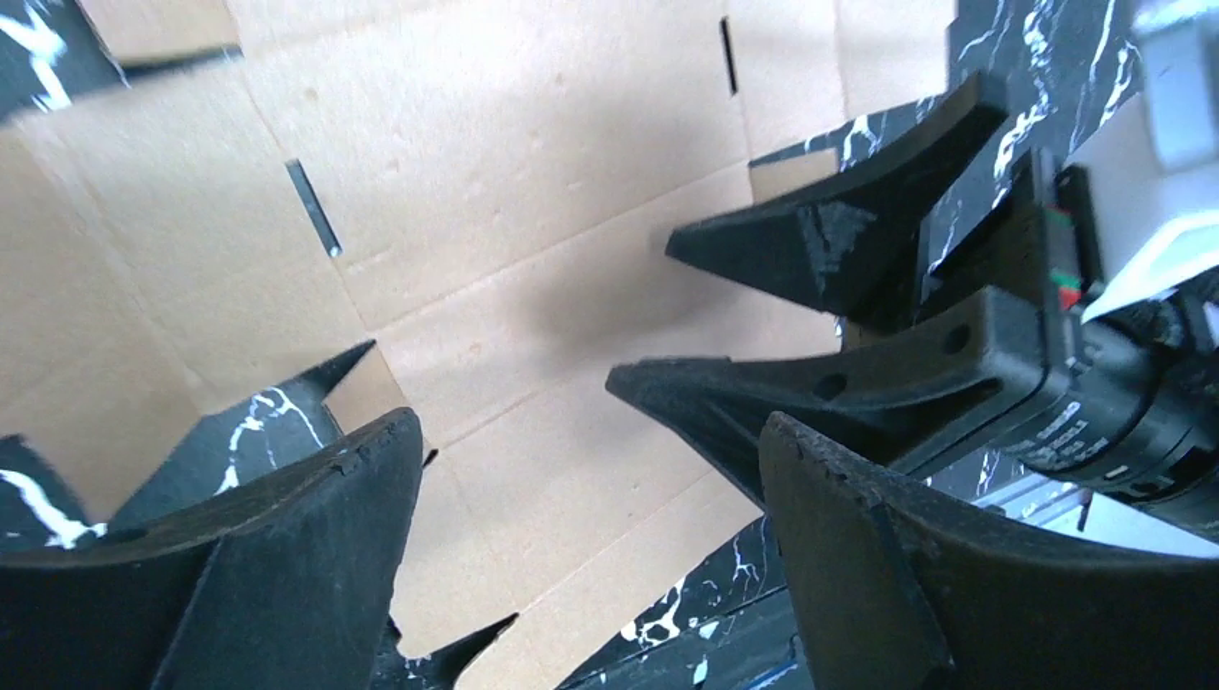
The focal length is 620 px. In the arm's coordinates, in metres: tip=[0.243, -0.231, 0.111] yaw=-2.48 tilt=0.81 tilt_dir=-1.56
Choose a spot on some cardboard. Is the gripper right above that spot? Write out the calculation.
Cardboard: pixel (513, 132)
Going straight down, the gripper lands at: (450, 341)
Error right in the picture ≈ 0.027 m
Error up in the picture ≈ 0.073 m
Picture right, in the arm's axes = (cos(yaw), sin(yaw)) = (cos(-2.48), sin(-2.48)) = (-0.789, -0.614)
Picture up, in the arm's axes = (-sin(yaw), cos(yaw)) = (0.614, -0.789)
Move = error right × picture right + error up × picture up = 0.027 × (-0.789, -0.614) + 0.073 × (0.614, -0.789) = (0.024, -0.074) m
Goal = tip + move = (0.243, -0.231) + (0.024, -0.074) = (0.267, -0.305) m
Distance to move = √(0.024² + (-0.074)²) = 0.078 m
Lined up (within 0.02 m)? 0.078 ≥ 0.02, so no
